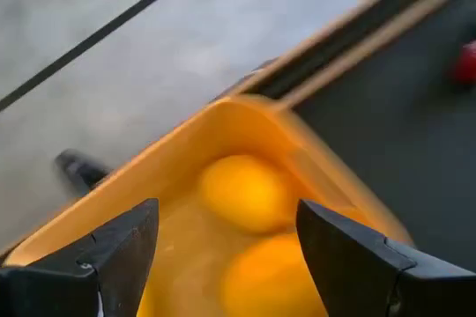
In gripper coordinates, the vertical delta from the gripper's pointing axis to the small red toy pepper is 5 cm up.
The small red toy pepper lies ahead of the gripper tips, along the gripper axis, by 14 cm.
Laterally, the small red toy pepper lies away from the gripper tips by 20 cm to the right.
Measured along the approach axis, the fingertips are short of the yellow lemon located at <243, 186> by 8 cm.
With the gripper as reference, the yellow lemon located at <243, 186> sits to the right.
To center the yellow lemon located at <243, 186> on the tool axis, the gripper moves 2 cm to the right and 3 cm down.
